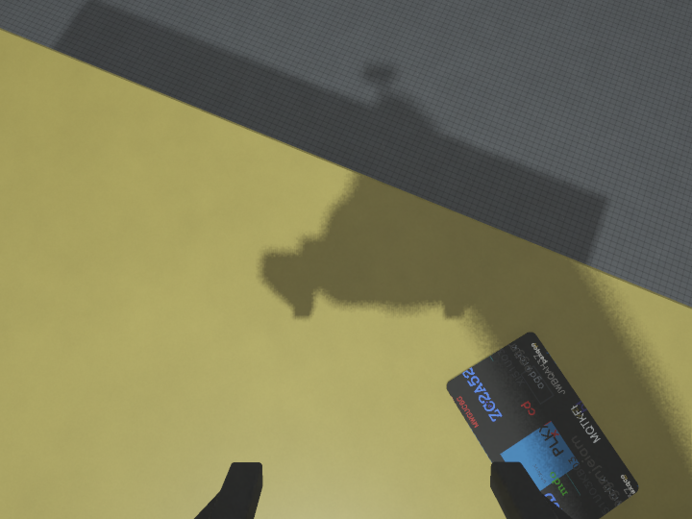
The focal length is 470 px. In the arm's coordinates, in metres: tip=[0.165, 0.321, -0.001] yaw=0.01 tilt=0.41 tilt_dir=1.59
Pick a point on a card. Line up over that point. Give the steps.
Card: pixel (542, 429)
Where the gripper would land: (363, 440)
Gap right in the image ≈ 0.087 m
Gap up in the image ≈ 0.005 m
Image right, in the arm's axes = (cos(yaw), sin(yaw)) = (cos(0.01), sin(0.01)) = (1.000, 0.010)
Image up, in the arm's axes = (-sin(yaw), cos(yaw)) = (-0.010, 1.000)
Move = gap right · image right + gap up · image up = 0.087 · (1.000, 0.010) + 0.005 · (-0.010, 1.000) = (0.087, 0.006) m
Target = tip + move = (0.165, 0.321) + (0.087, 0.006) = (0.252, 0.327) m
Length of the move = √(0.087² + 0.006²) = 0.087 m
Lined up already (within 0.02 m)? 0.087 ≥ 0.02, so no
